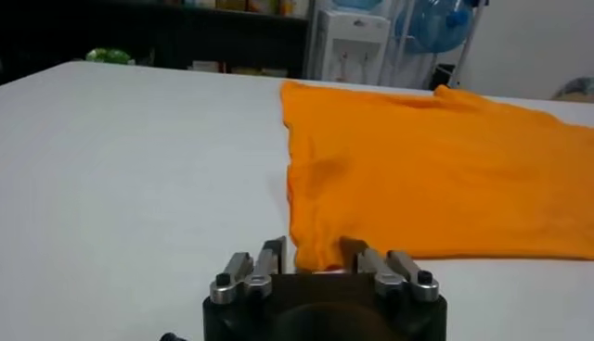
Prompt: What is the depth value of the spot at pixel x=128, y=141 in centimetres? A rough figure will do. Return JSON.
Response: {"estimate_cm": 35}

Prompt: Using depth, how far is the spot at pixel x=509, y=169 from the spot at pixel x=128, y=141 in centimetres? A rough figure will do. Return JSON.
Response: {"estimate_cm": 46}

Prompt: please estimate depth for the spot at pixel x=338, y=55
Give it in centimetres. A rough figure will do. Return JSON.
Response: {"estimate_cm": 147}

